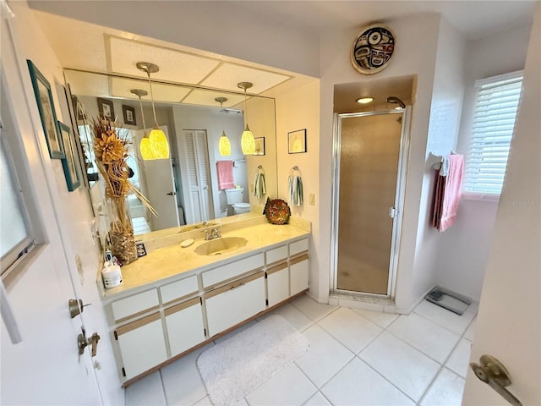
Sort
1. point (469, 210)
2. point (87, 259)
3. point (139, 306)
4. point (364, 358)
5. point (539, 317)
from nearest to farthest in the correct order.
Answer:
1. point (539, 317)
2. point (87, 259)
3. point (139, 306)
4. point (364, 358)
5. point (469, 210)

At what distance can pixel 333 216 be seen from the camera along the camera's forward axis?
215cm

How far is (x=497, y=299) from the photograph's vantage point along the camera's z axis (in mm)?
600

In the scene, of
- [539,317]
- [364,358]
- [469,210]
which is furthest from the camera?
[469,210]

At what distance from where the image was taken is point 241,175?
2469mm

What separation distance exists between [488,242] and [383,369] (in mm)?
1579

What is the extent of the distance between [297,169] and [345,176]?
725mm

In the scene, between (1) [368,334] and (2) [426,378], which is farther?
(1) [368,334]

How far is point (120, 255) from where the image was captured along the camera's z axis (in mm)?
1581

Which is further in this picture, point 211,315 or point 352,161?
point 352,161

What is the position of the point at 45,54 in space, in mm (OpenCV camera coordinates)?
(-1022, -673, 977)

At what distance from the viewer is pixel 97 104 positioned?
160 centimetres

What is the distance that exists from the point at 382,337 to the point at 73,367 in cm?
210

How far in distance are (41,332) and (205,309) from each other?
126 cm

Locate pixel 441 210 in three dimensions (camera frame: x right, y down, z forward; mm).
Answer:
(1542, 65, 1939)

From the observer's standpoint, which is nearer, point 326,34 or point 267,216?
point 326,34

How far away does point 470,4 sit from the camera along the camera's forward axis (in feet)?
4.75

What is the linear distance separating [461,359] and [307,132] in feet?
7.26

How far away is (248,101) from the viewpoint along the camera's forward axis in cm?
229

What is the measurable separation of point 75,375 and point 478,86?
3.21 metres

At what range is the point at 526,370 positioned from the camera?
0.52 meters

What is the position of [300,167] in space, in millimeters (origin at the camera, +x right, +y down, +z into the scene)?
(309, -361, 2217)

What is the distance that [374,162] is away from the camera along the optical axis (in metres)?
2.46
